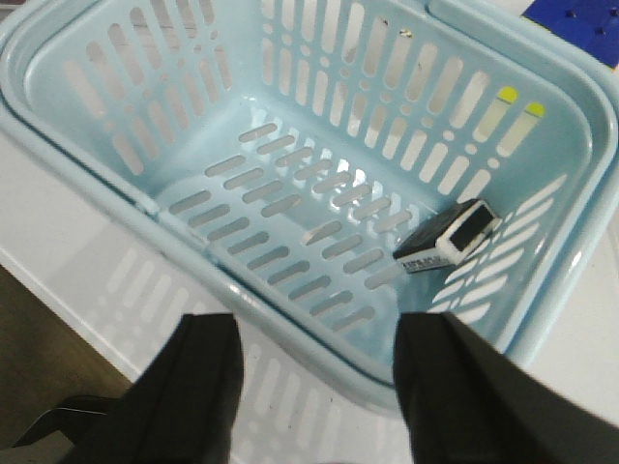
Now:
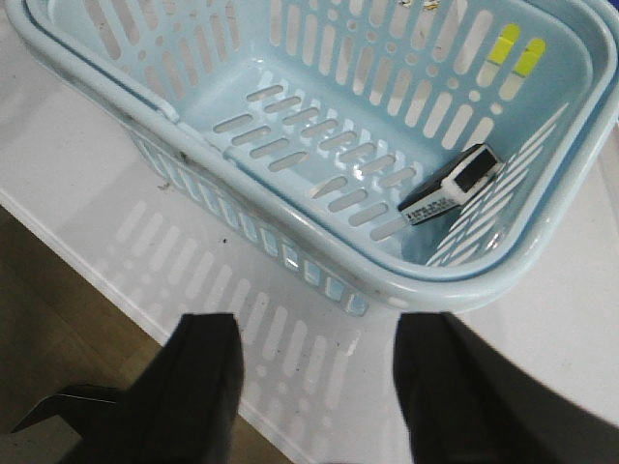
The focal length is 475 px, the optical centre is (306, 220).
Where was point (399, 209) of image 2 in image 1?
[395, 257]
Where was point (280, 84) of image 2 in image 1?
[274, 122]
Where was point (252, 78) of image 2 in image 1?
[245, 117]
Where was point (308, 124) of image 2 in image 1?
[301, 165]
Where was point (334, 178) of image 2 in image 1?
[328, 223]
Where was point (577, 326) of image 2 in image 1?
[575, 379]
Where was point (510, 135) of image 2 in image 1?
[507, 191]
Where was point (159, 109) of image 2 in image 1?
[137, 203]
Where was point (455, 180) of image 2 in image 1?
[450, 239]
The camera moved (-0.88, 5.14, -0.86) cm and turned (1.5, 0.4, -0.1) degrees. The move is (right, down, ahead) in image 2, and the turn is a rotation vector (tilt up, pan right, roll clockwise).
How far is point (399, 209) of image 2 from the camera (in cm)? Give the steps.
In image 1: (395, 257)
Lens distortion: small
Without the rotation = (395, 257) rotated by (-1.5, -0.4, 0.1) degrees = (392, 270)
Shift in y = 270 - 209 = 61 px
Pixels from centre = 270 - 220 = 50 px
Depth = (focal length × move down - pixels from centre × move ahead) / shift = (475 × 5.14 - 50 × (-0.86)) / 61 = (2441.5 - (-43)) / 61 = 2484.5 / 61 = 40.7 cm
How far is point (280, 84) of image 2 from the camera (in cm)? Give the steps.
In image 1: (274, 122)
Lens distortion: small
Without the rotation = (274, 122) rotated by (-1.5, -0.4, 0.1) degrees = (271, 135)
Shift in y = 135 - 84 = 51 px
Pixels from centre = 135 - 220 = -85 px
Depth = (focal length × move down - pixels from centre × move ahead) / shift = (475 × 5.14 - (-85) × (-0.86)) / 51 = (2441.5 - 73.1) / 51 = 2368.4 / 51 = 46.4 cm
